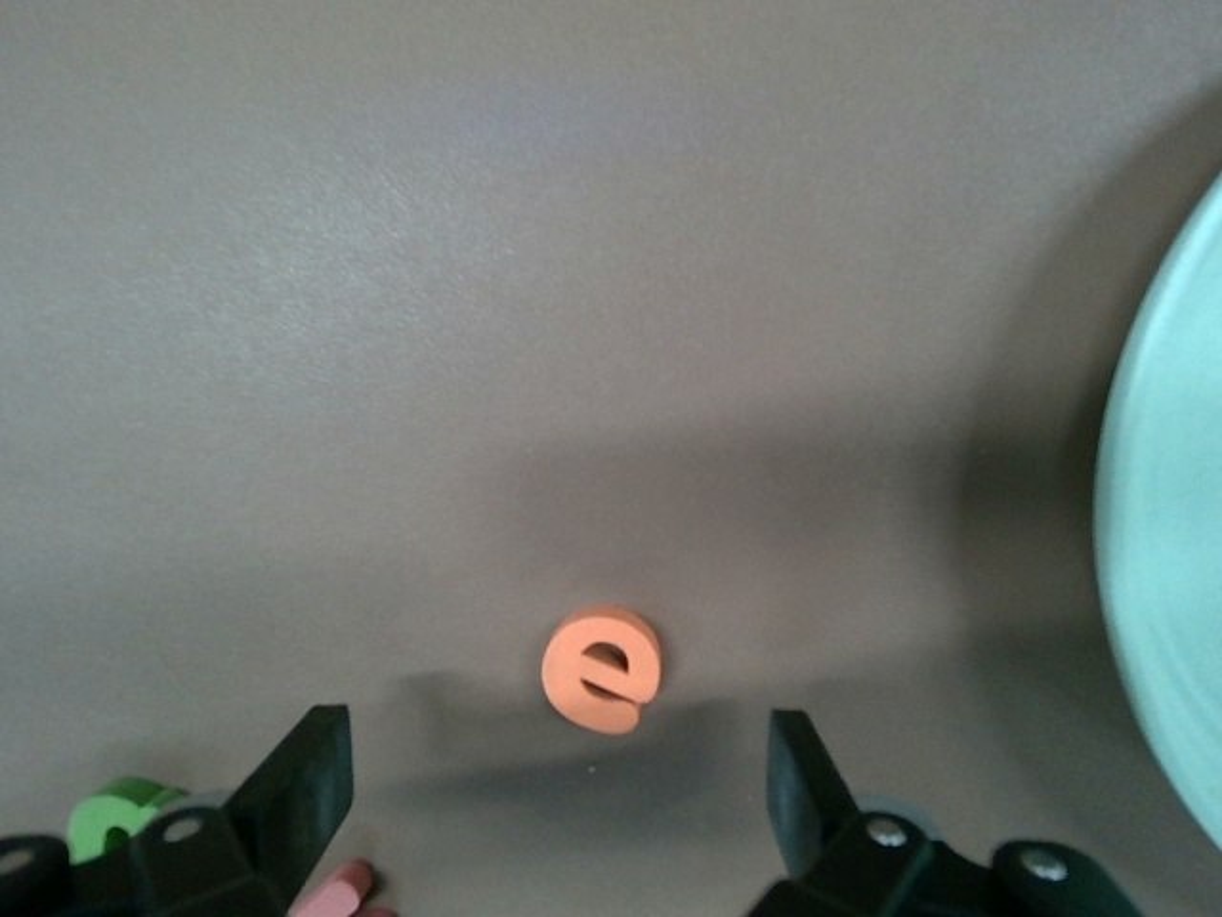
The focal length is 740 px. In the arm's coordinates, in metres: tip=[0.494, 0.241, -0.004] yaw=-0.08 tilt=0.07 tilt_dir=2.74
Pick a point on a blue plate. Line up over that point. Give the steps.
Blue plate: at (1159, 453)
Going straight down, the gripper lands at: (568, 727)
Error right in the image ≈ 0.114 m
Error up in the image ≈ 0.062 m
Image right, in the arm's axes = (cos(yaw), sin(yaw)) = (cos(-0.08), sin(-0.08)) = (0.997, -0.080)
Image up, in the arm's axes = (-sin(yaw), cos(yaw)) = (0.080, 0.997)
Move = error right × image right + error up × image up = 0.114 × (0.997, -0.080) + 0.062 × (0.080, 0.997) = (0.119, 0.053) m
Target = tip + move = (0.494, 0.241) + (0.119, 0.053) = (0.613, 0.294) m
Distance to move = √(0.119² + 0.053²) = 0.130 m
Lined up to begin with (within 0.02 m)? 0.130 ≥ 0.02, so no
